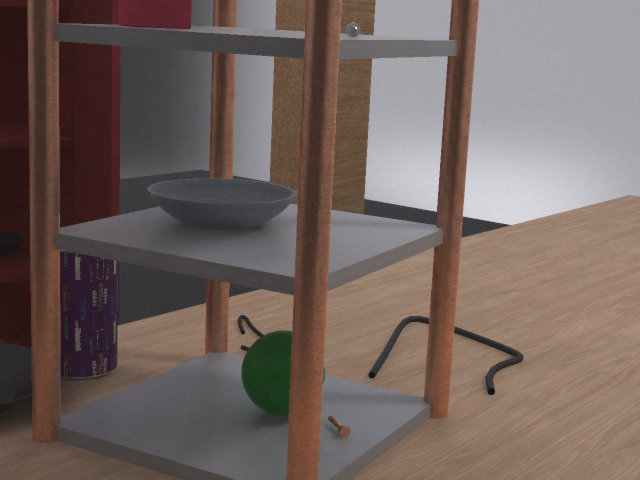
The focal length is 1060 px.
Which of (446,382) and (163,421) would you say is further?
(446,382)

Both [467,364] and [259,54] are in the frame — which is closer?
[259,54]

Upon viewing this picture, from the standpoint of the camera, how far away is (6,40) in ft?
7.557

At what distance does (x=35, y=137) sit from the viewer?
74.9 centimetres

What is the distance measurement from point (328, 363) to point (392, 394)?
12.2 centimetres

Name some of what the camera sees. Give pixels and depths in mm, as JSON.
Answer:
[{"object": "bowl", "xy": [221, 194], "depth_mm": 876}]

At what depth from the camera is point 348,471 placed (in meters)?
0.756

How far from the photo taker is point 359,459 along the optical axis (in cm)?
77.0

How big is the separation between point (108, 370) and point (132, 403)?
98 mm

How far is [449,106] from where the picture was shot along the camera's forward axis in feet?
2.725

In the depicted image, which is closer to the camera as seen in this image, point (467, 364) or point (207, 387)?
point (207, 387)

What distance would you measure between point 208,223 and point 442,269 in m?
0.197

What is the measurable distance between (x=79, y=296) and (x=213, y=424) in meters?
0.182

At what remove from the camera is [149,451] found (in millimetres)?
761

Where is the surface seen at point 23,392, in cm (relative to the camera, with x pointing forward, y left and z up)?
(87.7, 24.6, -12.7)

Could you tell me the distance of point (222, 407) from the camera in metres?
0.852

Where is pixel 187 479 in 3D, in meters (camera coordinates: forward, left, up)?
(0.744, 0.093, -0.169)

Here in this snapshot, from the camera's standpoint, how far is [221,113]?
939mm
